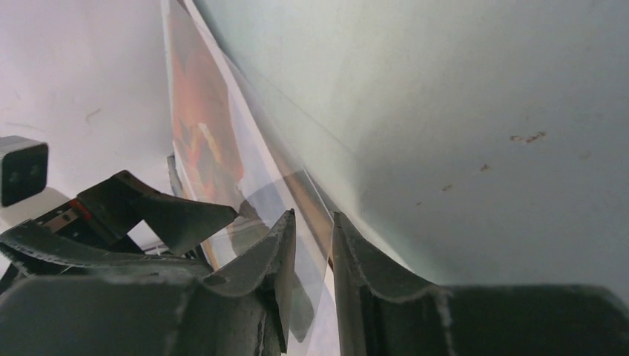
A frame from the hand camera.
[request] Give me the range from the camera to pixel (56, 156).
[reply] ~0.571 m
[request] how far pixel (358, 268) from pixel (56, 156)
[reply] ~0.690 m
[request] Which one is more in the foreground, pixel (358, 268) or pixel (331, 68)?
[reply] pixel (358, 268)
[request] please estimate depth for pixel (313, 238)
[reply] ~0.184 m
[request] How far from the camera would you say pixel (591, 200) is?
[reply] ~0.072 m
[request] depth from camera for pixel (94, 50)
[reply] ~0.490 m
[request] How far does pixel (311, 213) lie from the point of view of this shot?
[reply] ~0.181 m
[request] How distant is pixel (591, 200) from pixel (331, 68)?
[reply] ~0.105 m
